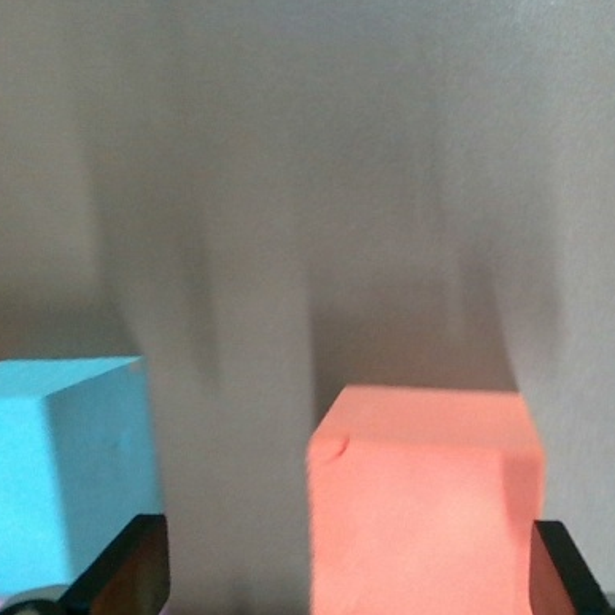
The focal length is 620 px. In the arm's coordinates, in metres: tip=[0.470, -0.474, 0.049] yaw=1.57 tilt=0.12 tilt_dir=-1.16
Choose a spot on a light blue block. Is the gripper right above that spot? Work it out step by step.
Light blue block: at (15, 466)
Going straight down, the gripper lands at: (350, 551)
Error right in the image: about -0.097 m
Error up in the image: about 0.020 m
Image right, in the arm's axes = (cos(yaw), sin(yaw)) = (cos(1.57), sin(1.57)) = (0.001, 1.000)
Image up, in the arm's axes = (-sin(yaw), cos(yaw)) = (-1.000, 0.001)
Move = error right * image right + error up * image up = -0.097 * (0.001, 1.000) + 0.020 * (-1.000, 0.001) = (-0.020, -0.097) m
New position = tip + move = (0.470, -0.474) + (-0.020, -0.097) = (0.450, -0.571) m
Length of the move = sqrt((-0.020)^2 + (-0.097)^2) = 0.099 m
Lined up (within 0.02 m)? 0.099 >= 0.02, so no
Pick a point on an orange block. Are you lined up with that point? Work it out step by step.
Orange block: at (425, 477)
Going straight down, the gripper lands at: (350, 551)
Error right in the image: about 0.020 m
Error up in the image: about 0.021 m
Image right, in the arm's axes = (cos(yaw), sin(yaw)) = (cos(1.57), sin(1.57)) = (0.001, 1.000)
Image up, in the arm's axes = (-sin(yaw), cos(yaw)) = (-1.000, 0.001)
Move = error right * image right + error up * image up = 0.020 * (0.001, 1.000) + 0.021 * (-1.000, 0.001) = (-0.021, 0.020) m
New position = tip + move = (0.470, -0.474) + (-0.021, 0.020) = (0.449, -0.454) m
Length of the move = sqrt((-0.021)^2 + 0.020^2) = 0.029 m
Lined up (within 0.02 m)? 0.029 >= 0.02, so no
